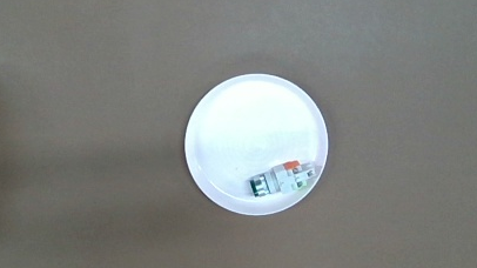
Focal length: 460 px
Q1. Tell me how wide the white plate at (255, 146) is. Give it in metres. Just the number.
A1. 0.186

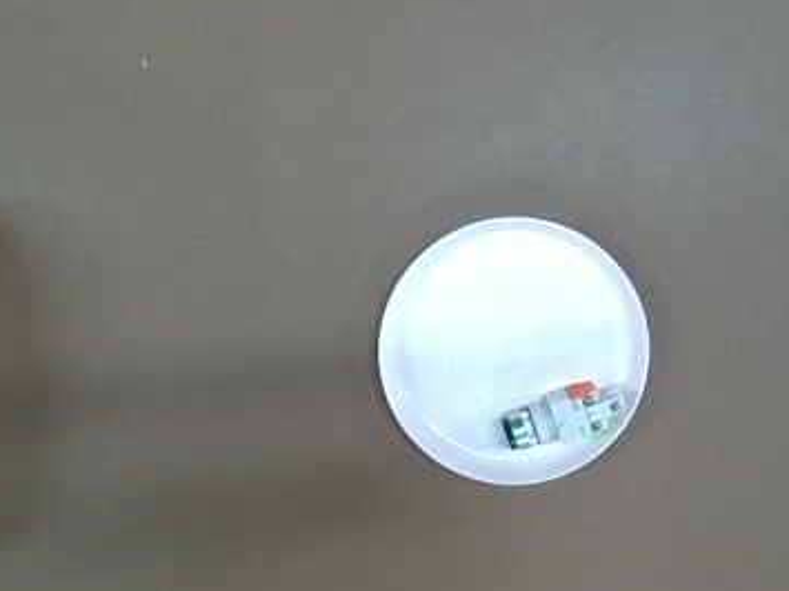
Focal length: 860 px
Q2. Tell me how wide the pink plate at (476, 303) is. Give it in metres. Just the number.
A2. 0.186

